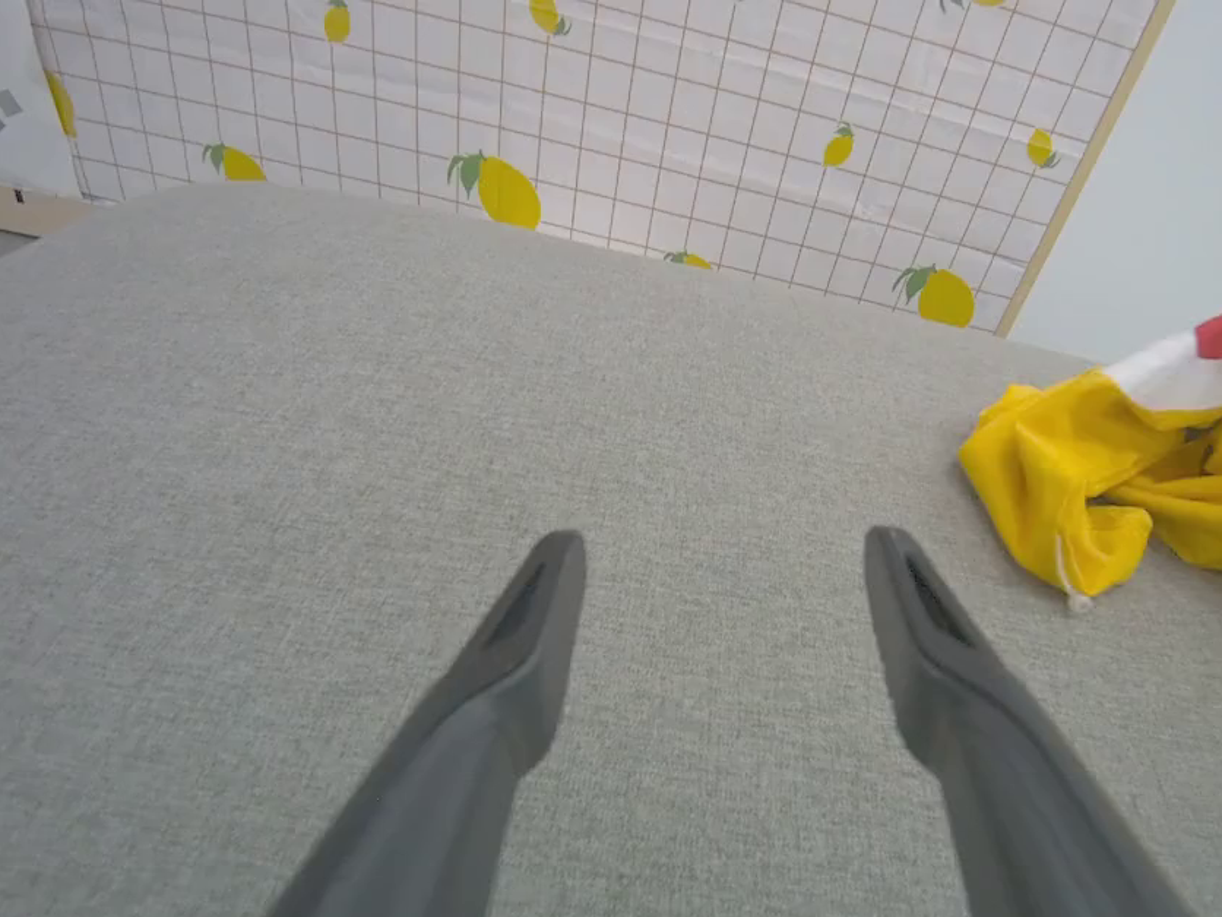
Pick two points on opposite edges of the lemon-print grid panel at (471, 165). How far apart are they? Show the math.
True size ≈ 126.0 cm
Endpoints: (72, 165), (1089, 165)
Size in pixels = 1089 - 72 = 1017 px
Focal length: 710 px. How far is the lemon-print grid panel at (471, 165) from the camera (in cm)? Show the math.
Distance = focal length × true size / size in pixels = 710 × 126.0 / 1017 = 88.0 cm
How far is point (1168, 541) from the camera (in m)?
0.280
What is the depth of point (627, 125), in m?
0.830
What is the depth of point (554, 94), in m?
0.812
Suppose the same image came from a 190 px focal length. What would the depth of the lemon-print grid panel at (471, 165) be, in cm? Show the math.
Distance = focal length × true size / size in pixels = 190 × 126.0 / 1017 = 23.5 cm
